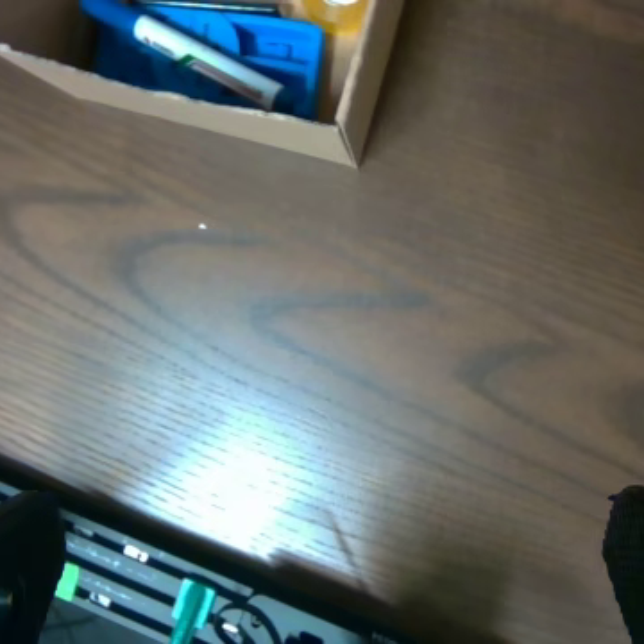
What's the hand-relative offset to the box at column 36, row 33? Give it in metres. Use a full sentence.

The move that takes the tool tip to the box at column 36, row 33, in its own frame, is 0.163 m left, 0.083 m up and 0.282 m forward.

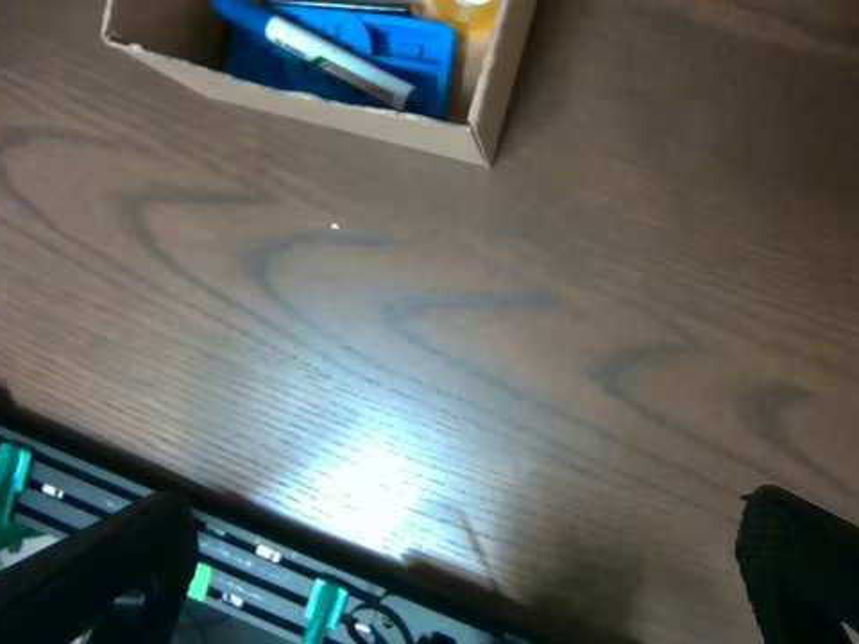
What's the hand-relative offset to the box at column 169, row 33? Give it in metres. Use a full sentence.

The move that takes the tool tip to the box at column 169, row 33, in its own frame, is 0.163 m left, 0.083 m up and 0.282 m forward.

